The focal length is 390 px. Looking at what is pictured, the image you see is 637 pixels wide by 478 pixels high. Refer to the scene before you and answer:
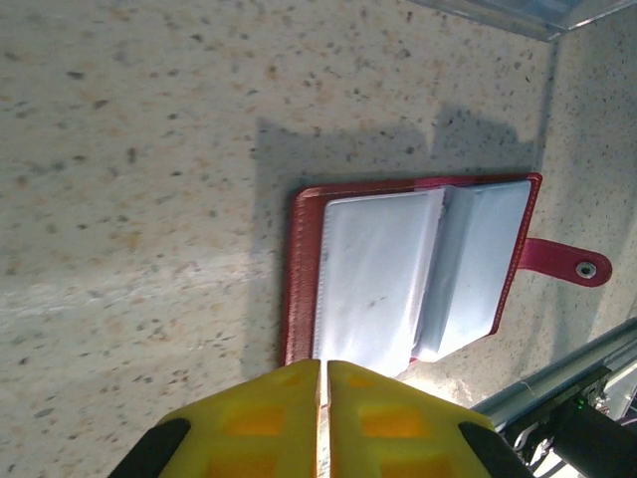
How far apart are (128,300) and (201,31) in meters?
0.08

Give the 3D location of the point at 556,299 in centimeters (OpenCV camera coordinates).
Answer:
(18.8, 4.8, 30.3)

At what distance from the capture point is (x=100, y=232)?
0.11 m

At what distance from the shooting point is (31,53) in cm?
8.5

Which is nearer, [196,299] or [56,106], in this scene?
[56,106]

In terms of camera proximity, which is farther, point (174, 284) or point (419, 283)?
point (419, 283)

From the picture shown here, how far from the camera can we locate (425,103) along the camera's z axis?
15.4 centimetres

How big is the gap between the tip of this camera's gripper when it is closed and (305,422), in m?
0.03

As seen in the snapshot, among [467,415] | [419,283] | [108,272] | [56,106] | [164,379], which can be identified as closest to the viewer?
[467,415]

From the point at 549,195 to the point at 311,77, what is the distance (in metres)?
0.19

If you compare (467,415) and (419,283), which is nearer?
(467,415)

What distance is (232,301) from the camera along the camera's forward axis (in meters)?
0.14

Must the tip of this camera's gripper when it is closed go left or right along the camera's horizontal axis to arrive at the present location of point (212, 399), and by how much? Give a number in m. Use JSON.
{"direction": "left", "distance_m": 0.020}

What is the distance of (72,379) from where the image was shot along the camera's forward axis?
11.7 cm

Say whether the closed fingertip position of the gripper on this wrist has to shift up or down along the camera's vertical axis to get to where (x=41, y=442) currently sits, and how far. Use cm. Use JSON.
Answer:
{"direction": "down", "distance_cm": 2.9}

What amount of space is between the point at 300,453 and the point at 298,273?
87 millimetres

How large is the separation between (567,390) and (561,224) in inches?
8.91

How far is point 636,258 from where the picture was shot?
37.5 centimetres

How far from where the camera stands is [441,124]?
0.535 feet

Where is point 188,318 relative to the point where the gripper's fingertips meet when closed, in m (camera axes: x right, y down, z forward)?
(-0.045, -0.007, 0.038)

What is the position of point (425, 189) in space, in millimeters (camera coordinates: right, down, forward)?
(45, -20, 163)

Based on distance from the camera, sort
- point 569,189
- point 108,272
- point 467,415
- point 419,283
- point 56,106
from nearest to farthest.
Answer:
1. point 467,415
2. point 56,106
3. point 108,272
4. point 419,283
5. point 569,189

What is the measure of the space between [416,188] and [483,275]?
0.255 feet

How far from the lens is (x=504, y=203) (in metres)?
0.19

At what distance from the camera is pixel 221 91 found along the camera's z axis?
0.11 m

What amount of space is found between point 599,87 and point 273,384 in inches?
9.99

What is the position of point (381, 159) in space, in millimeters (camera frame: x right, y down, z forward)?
(25, -31, 152)
